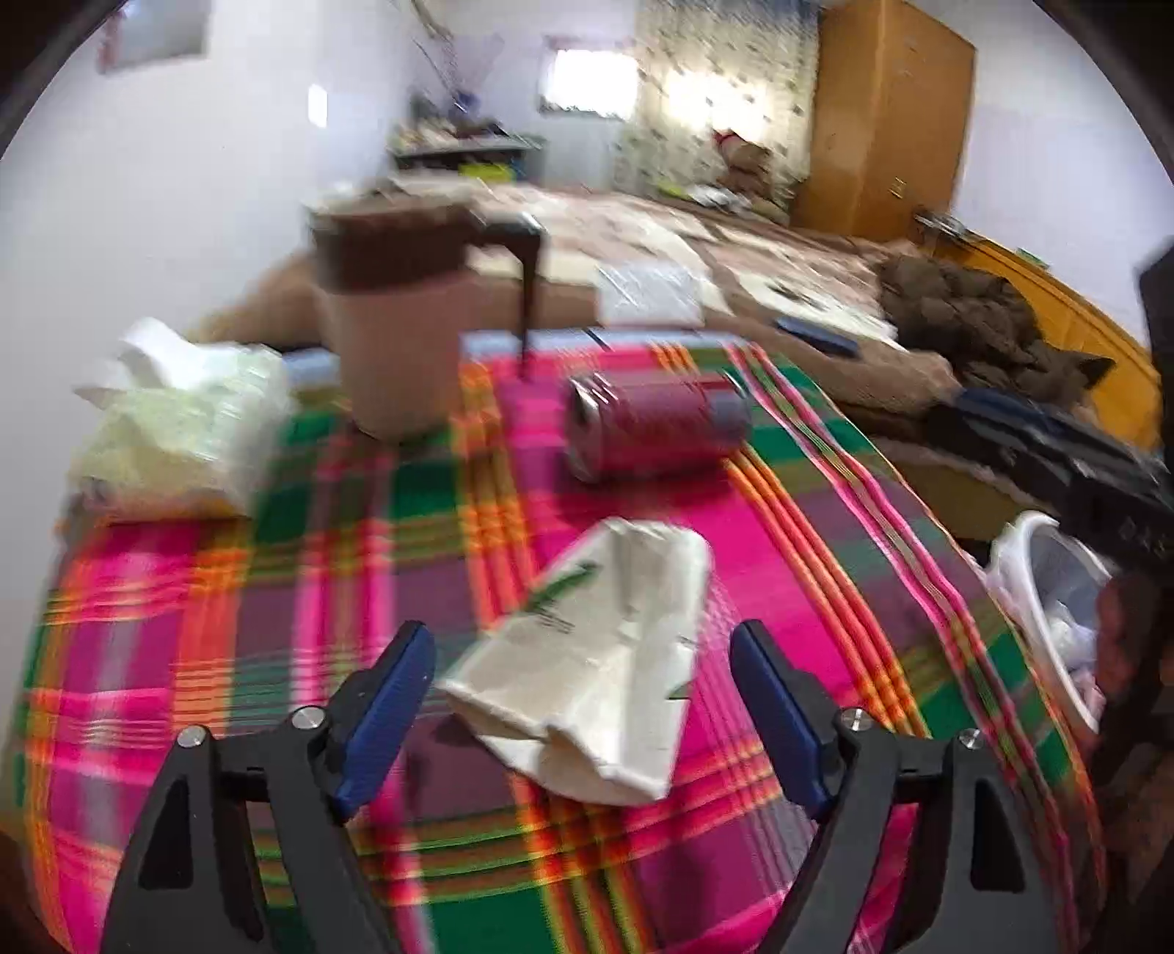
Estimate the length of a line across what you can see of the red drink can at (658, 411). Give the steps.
Physical size ≈ 5.1 cm
Endpoints: (657, 371), (661, 475)
Apparent size = √((661 - 657)² + (475 - 371)²) = 104 px
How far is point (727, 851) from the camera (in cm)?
11.1
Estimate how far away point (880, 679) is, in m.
0.156
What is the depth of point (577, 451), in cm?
21.7
